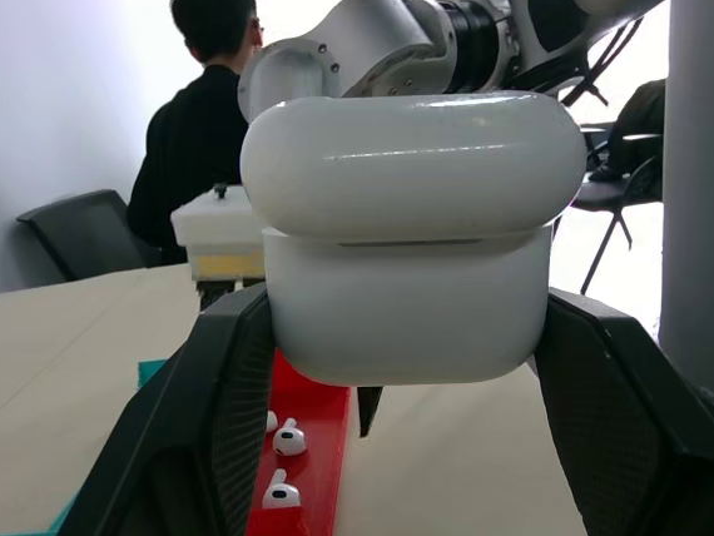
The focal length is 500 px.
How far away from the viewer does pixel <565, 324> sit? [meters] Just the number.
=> 0.08
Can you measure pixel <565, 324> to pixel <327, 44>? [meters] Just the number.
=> 0.22
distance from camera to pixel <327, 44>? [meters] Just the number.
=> 0.26
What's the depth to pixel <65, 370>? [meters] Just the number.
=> 0.48
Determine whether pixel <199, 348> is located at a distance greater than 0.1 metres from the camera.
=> Nope
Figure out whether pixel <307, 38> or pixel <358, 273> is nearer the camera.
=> pixel <358, 273>
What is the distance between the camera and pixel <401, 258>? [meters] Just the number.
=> 0.08
